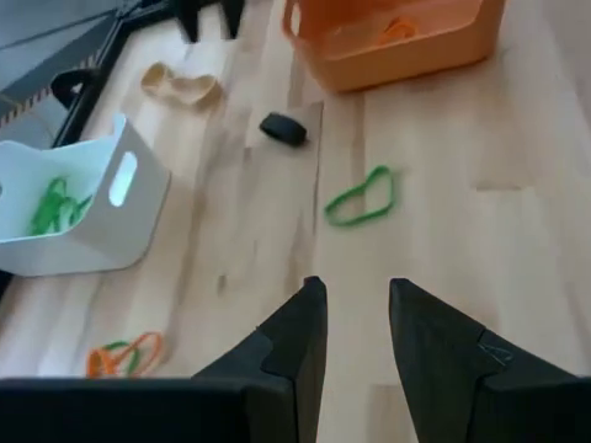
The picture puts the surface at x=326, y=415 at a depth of 261 mm.
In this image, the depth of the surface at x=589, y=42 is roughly 331 mm.
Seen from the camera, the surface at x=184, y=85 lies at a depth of 527 mm.
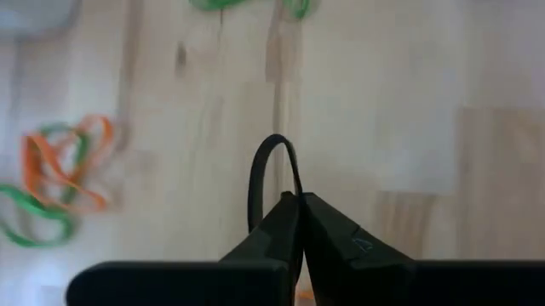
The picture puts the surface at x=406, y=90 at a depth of 161 mm.
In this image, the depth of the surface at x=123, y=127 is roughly 193 mm.
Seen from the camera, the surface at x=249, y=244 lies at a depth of 65 mm.
